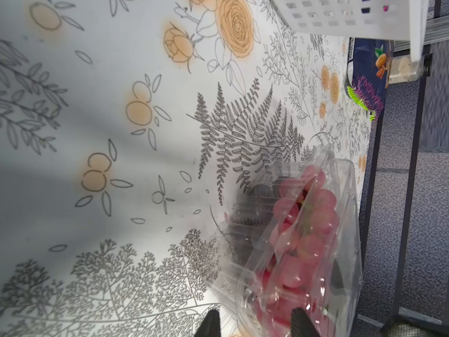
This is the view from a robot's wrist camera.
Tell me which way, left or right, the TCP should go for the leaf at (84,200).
Left.
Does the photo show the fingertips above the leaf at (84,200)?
No.
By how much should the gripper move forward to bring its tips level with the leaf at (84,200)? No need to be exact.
Approx. 2 cm.
